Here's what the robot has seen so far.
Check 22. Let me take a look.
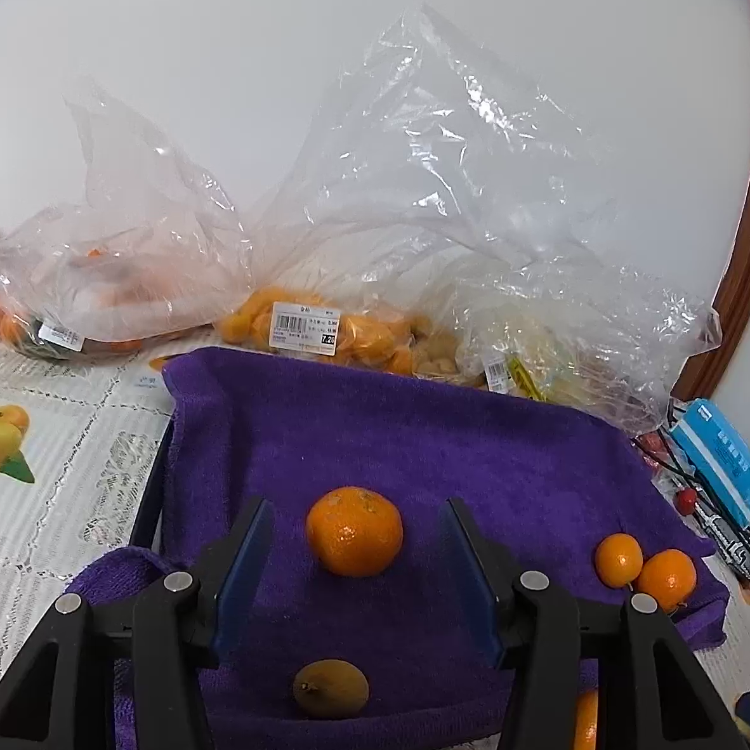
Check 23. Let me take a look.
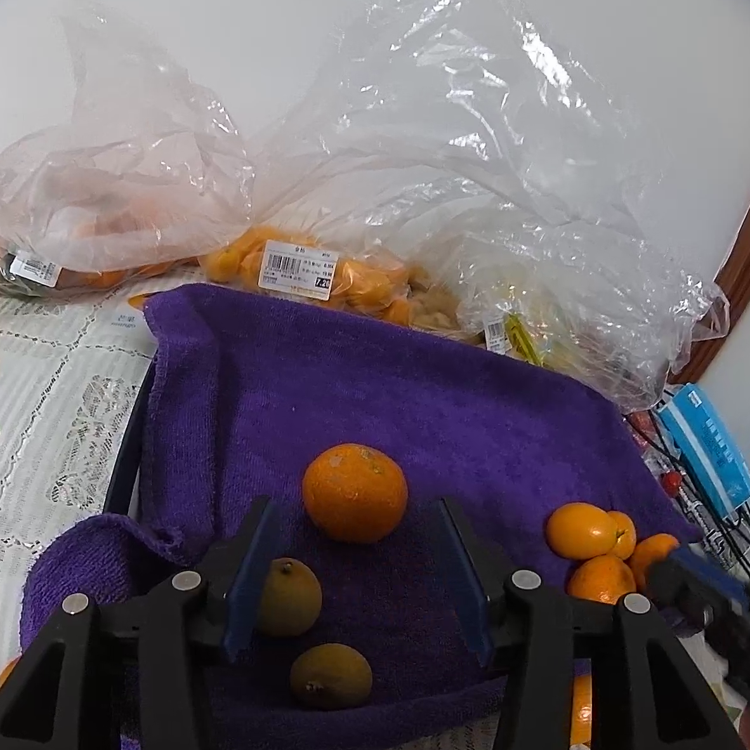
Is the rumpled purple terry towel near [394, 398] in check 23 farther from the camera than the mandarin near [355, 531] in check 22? yes
